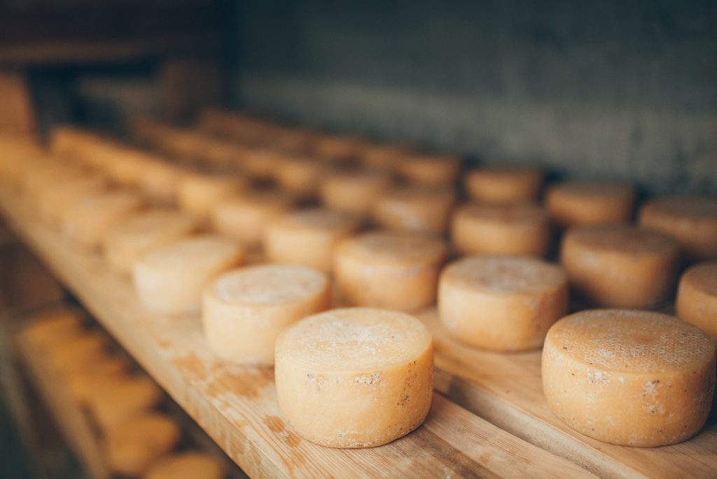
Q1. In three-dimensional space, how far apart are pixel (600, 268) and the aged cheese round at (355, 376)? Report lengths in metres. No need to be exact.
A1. 0.34 metres

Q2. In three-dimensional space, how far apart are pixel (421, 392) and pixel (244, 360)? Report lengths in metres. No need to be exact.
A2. 0.22 metres

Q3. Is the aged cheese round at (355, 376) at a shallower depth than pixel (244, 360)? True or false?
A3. true

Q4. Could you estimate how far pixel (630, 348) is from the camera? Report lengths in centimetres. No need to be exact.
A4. 74 centimetres

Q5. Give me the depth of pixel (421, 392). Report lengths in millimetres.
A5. 762 millimetres

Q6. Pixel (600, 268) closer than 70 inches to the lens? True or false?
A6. true

